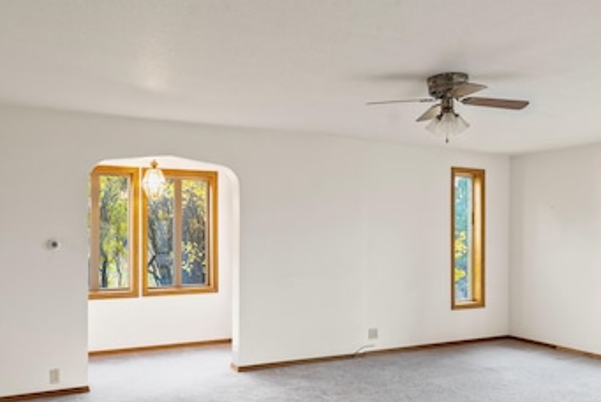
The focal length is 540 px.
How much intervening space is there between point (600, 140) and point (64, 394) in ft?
20.1

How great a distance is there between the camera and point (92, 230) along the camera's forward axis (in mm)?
6426

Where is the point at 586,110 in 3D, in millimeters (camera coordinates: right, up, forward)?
(2405, 753, 4753)

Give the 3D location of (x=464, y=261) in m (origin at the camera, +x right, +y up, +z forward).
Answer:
(2.13, -0.81, 7.15)

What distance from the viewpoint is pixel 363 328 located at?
20.4 feet

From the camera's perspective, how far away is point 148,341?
21.5 feet

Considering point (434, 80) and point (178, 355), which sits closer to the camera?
point (434, 80)

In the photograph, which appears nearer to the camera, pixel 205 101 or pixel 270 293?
pixel 205 101

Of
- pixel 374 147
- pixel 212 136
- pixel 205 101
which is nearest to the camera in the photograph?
pixel 205 101

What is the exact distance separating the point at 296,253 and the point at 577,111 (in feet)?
9.58

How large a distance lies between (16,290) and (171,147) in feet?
6.09

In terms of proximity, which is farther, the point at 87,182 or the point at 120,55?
the point at 87,182

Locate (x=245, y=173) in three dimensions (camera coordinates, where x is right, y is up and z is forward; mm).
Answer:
(-565, 267, 5562)

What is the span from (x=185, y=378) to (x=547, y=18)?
4313 mm

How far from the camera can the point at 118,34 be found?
2.93m

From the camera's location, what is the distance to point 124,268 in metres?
6.59

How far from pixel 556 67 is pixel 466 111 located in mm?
1273

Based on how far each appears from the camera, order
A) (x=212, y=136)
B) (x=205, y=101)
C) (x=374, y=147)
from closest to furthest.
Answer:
1. (x=205, y=101)
2. (x=212, y=136)
3. (x=374, y=147)

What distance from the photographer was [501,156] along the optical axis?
7392mm

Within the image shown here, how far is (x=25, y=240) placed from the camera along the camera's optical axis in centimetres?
451

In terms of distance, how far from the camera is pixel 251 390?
4.83 m

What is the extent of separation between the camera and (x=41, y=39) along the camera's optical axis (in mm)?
3003

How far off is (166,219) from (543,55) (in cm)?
487
